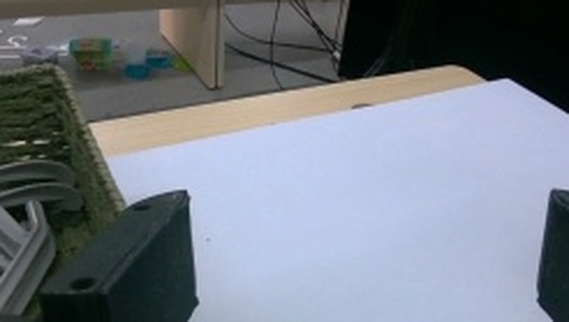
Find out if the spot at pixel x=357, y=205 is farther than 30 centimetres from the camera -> yes
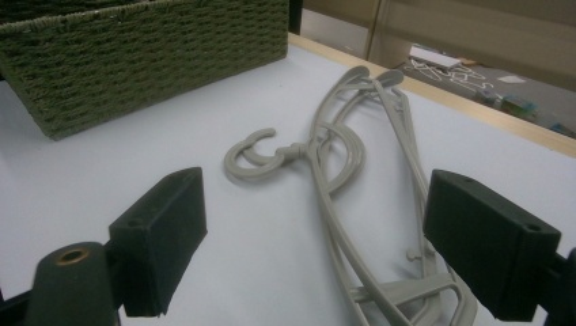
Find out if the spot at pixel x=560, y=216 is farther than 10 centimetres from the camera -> yes
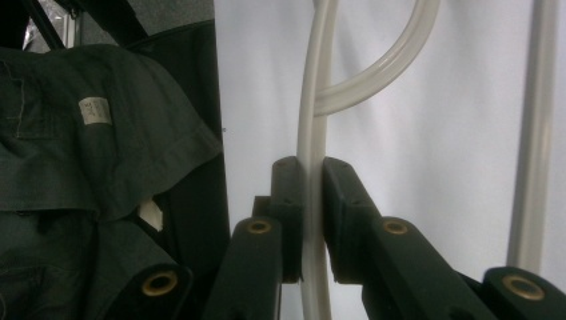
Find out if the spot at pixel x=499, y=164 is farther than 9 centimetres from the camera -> yes
